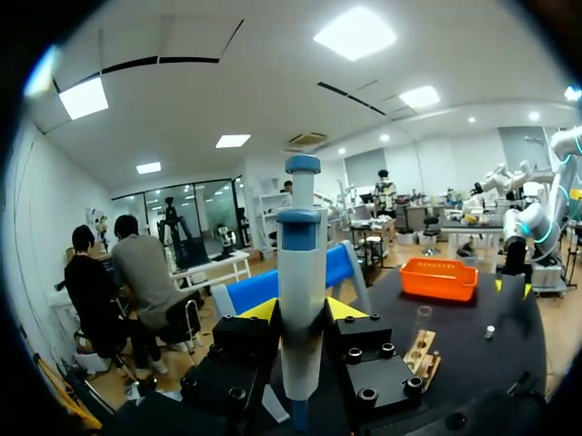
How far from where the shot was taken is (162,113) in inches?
69.07

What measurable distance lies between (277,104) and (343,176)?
14.694 feet

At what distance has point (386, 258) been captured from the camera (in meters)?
3.063

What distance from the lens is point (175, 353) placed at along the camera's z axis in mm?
1261

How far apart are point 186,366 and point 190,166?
4669mm

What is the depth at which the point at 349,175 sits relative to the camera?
21.142 feet

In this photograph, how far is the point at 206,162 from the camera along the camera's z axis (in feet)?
14.214

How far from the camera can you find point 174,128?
7.397 feet

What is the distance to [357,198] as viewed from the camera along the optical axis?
3529 mm

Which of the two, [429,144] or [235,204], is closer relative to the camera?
[429,144]

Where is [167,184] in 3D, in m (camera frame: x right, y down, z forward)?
(-3.750, -1.205, 4.455)

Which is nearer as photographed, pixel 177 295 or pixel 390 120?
pixel 177 295

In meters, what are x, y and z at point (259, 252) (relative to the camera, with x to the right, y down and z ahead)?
(-0.921, 0.589, 4.324)

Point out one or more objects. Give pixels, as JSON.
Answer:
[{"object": "pipette", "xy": [300, 301]}]

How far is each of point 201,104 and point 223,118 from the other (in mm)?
580

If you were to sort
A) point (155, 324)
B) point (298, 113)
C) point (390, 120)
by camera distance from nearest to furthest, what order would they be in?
point (155, 324) < point (298, 113) < point (390, 120)

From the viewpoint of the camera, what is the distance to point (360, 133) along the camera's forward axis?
3951mm

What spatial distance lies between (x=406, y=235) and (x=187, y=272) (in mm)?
3709
